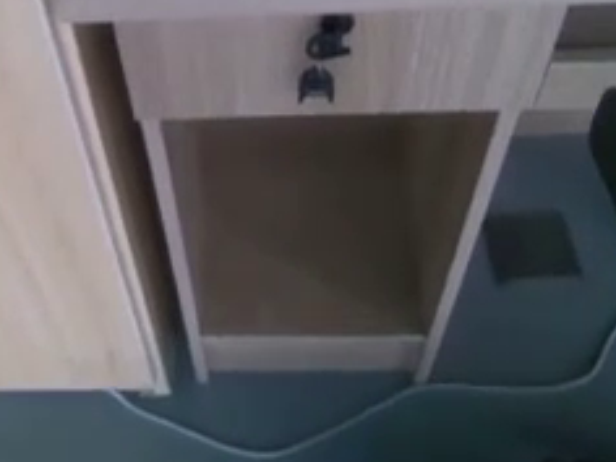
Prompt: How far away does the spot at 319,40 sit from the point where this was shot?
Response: 53.2 centimetres

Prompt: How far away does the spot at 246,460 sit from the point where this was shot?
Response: 105.3 centimetres

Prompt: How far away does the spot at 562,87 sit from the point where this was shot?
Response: 61.2 centimetres

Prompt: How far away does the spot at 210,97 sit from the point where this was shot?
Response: 58.7 centimetres

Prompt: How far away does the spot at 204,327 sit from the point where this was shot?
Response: 99.1 centimetres

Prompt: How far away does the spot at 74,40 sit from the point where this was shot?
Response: 52.1 centimetres

